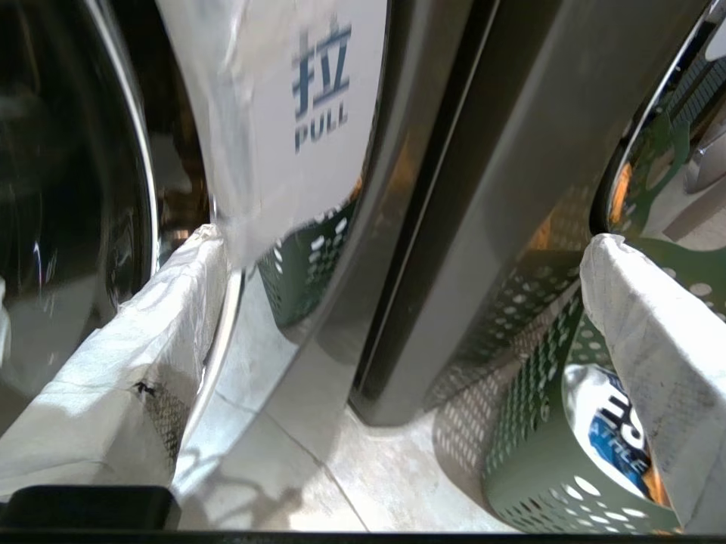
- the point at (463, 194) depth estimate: 26.3 centimeters
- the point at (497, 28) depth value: 19.5 centimeters
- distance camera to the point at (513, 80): 20.8 centimeters
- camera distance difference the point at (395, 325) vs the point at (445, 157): 14.0 centimeters
